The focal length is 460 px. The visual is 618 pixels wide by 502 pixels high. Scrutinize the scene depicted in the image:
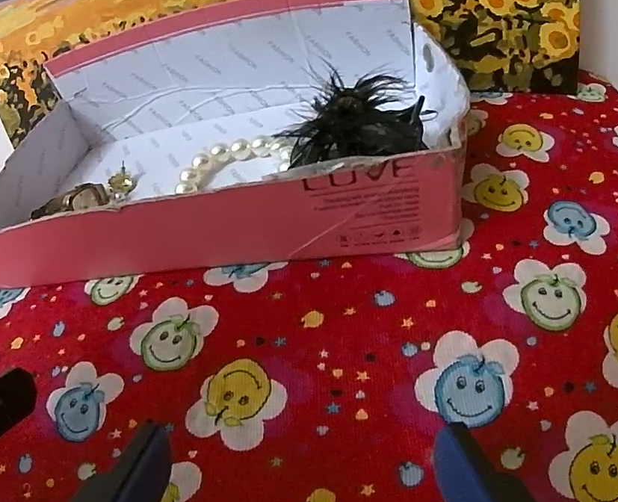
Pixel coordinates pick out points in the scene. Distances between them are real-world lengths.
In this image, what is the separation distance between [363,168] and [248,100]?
0.625ft

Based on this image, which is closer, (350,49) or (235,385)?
(235,385)

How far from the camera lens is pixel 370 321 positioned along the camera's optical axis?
179 millimetres

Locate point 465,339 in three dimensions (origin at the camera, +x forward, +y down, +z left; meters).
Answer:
(0.165, 0.033, -0.060)

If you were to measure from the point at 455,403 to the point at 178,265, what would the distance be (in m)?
0.143

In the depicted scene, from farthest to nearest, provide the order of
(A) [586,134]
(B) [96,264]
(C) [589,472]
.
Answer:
(A) [586,134], (B) [96,264], (C) [589,472]

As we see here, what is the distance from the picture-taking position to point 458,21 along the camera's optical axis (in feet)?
0.924

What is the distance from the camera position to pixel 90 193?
25.8 cm

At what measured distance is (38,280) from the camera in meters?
0.236

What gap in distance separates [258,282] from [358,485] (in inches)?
4.01

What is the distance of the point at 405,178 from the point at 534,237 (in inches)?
2.91

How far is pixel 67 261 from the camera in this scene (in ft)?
0.724

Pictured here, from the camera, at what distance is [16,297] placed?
0.779ft

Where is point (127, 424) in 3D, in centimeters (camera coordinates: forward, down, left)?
(16.5, 6.8, 7.4)

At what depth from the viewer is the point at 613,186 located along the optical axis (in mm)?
213

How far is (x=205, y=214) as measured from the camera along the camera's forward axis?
191 millimetres

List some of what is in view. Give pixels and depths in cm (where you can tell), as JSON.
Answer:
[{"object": "gold watch", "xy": [74, 200]}, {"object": "pearl bracelet", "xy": [221, 156]}, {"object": "pink cardboard box", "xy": [223, 226], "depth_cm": 19.6}, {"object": "red smiley-flower cloth", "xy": [337, 391], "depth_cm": 16.1}]

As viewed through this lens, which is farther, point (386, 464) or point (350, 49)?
point (350, 49)
